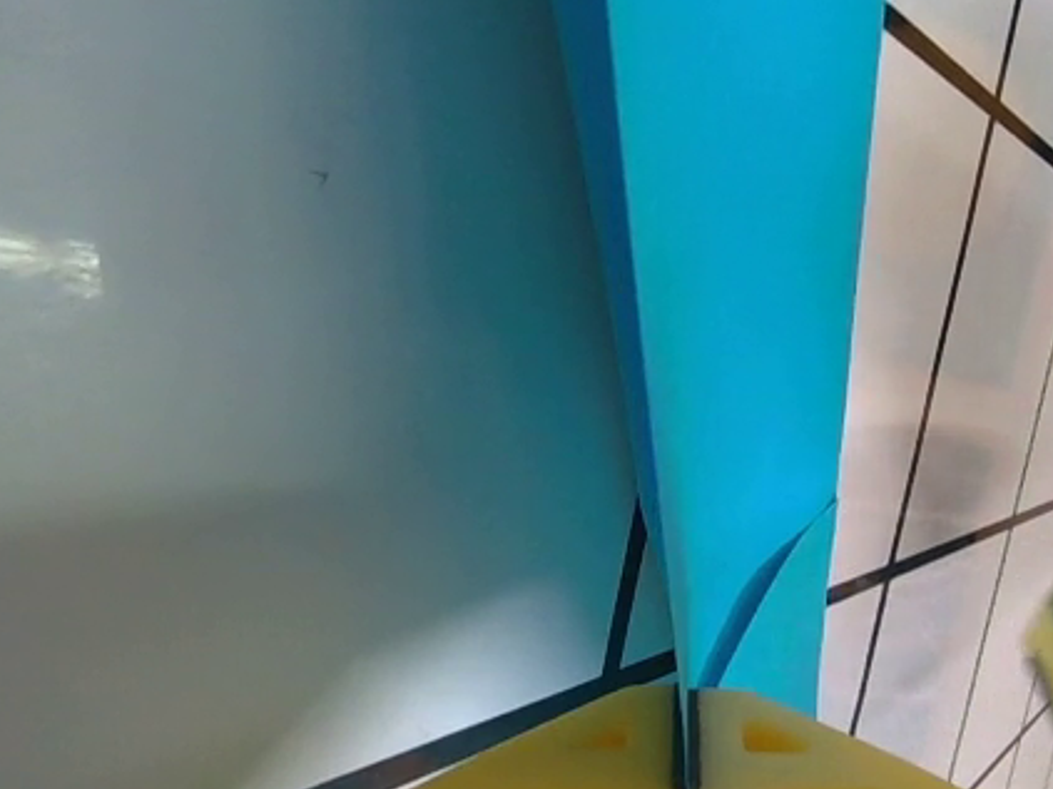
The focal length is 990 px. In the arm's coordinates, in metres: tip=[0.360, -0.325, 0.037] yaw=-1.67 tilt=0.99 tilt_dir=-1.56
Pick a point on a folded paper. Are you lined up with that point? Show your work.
Folded paper: at (740, 150)
Spot straight below the gripper: (484, 643)
Gap right in the picture ≈ 0.042 m
Gap up in the picture ≈ 0.048 m
Picture right, in the arm's axes = (cos(yaw), sin(yaw)) = (cos(-1.67), sin(-1.67)) = (-0.099, -0.995)
Picture up, in the arm's axes = (-sin(yaw), cos(yaw)) = (0.995, -0.099)
Move = gap right · picture right + gap up · picture up = 0.042 · (-0.099, -0.995) + 0.048 · (0.995, -0.099) = (0.044, -0.047) m
Target = tip + move = (0.360, -0.325) + (0.044, -0.047) = (0.404, -0.372) m
Length of the move = √(0.044² + (-0.047)²) = 0.064 m
Lined up (within 0.02 m)? 0.064 ≥ 0.02, so no
